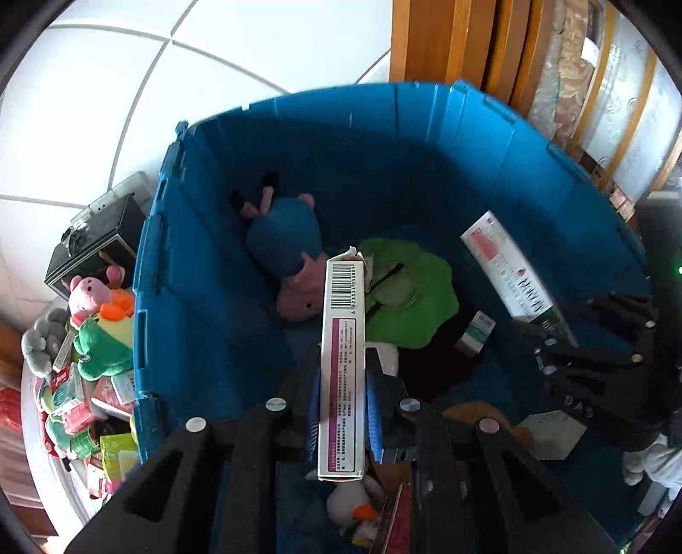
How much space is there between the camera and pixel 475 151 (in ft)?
0.96

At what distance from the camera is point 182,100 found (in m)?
0.33

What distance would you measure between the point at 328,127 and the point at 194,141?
0.17 m

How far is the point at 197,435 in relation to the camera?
6.1cm

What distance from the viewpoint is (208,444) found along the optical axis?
61mm

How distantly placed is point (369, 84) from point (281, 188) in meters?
0.19

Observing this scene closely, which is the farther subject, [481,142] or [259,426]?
[481,142]

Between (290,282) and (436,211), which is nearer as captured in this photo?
(290,282)

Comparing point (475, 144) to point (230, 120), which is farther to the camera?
point (475, 144)

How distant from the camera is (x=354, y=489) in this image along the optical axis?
8.21 inches

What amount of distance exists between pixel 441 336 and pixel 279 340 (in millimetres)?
226

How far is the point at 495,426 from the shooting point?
6.3cm

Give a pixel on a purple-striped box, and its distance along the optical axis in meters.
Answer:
(344, 362), 0.114 meters

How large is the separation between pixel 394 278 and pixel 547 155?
0.28m

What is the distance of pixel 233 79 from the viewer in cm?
35.0

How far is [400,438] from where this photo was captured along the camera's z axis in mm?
68

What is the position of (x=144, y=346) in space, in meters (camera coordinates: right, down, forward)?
(-0.092, 0.028, 0.096)

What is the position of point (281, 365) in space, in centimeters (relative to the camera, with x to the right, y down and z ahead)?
(-6.8, 9.0, 28.7)
